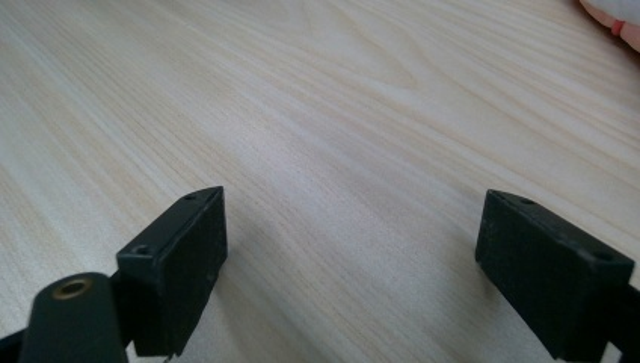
What is the depth value of the spot at pixel 210,336? Report lengths in inches. Answer in JSON.
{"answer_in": 3.6}
Is the spot at pixel 510,238 out past 8 inches from the camera? Answer in JSON.
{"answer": false}
How far does the spot at pixel 440,338 sit from the spot at pixel 317,268? Report lengths in inches. Answer in JSON.
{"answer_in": 1.6}
Guess how far the spot at pixel 192,298 is from the lens. Report lengths in inches. Answer in JSON.
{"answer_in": 2.6}
Give me the depth of the spot at pixel 352,235. Report lengths in inches. Answer in JSON.
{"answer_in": 4.2}
